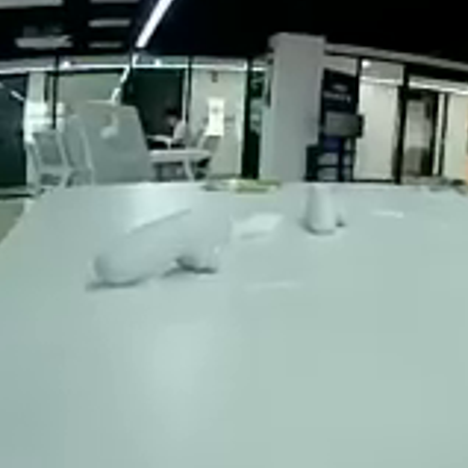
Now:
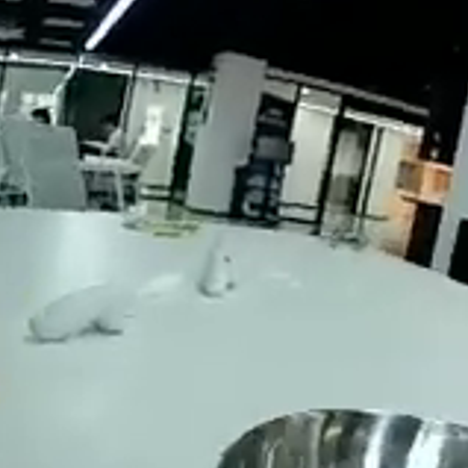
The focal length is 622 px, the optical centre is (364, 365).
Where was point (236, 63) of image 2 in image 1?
[293, 42]
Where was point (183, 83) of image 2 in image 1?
[241, 71]
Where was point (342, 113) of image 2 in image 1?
[407, 82]
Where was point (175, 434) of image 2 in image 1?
[317, 374]
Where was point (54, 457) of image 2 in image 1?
[127, 422]
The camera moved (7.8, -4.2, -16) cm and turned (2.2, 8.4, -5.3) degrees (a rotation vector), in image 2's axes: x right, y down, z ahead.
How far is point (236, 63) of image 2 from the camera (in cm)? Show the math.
Match in image 1: (293, 42)
Lens distortion: too large to triangulate
Depth ~ 606.8 cm
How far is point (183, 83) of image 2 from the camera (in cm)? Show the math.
Match in image 1: (241, 71)
Lens distortion: too large to triangulate
Depth ~ 639.2 cm
